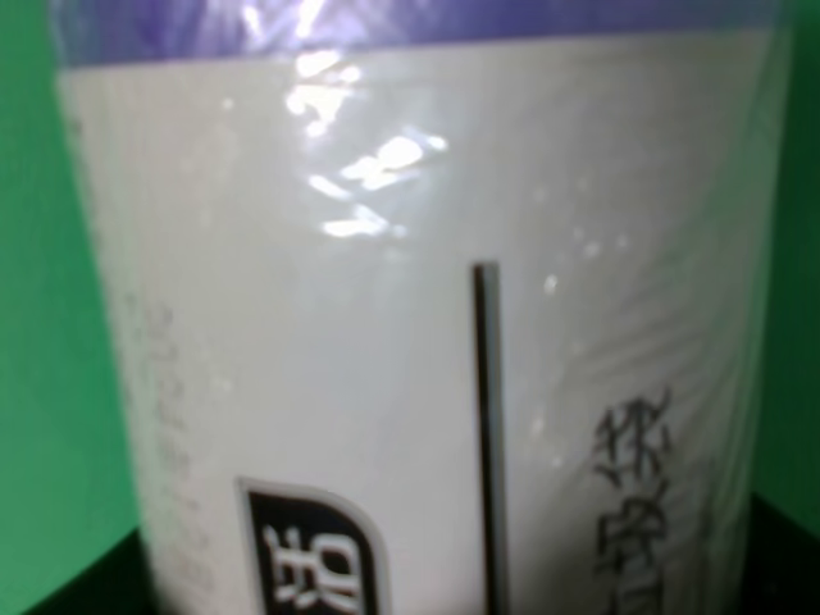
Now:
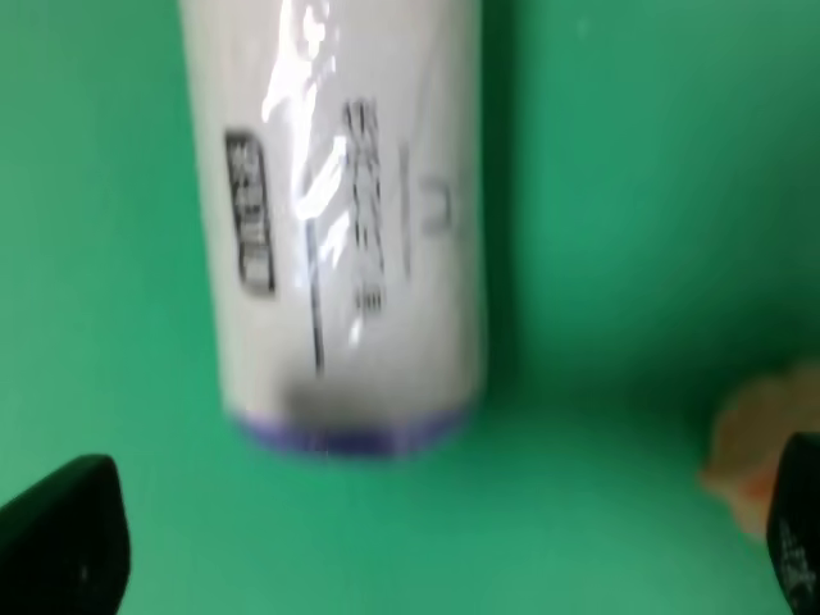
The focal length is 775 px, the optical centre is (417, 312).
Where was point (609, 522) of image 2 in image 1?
out of view
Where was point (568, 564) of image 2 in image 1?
out of view
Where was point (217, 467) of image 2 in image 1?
out of view
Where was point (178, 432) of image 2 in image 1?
out of view
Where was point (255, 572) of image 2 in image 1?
out of view
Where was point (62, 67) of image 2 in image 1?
out of view
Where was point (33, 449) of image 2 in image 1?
out of view
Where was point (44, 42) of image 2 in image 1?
out of view
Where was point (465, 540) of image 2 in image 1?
out of view
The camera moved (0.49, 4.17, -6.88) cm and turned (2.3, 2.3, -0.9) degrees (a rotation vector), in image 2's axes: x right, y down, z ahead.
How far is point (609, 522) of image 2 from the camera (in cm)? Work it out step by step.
Same point in image 1: out of view, so can't triangulate
Estimated depth: about 25.0 cm
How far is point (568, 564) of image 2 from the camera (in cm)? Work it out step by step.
Same point in image 1: out of view, so can't triangulate
Estimated depth: about 25.4 cm
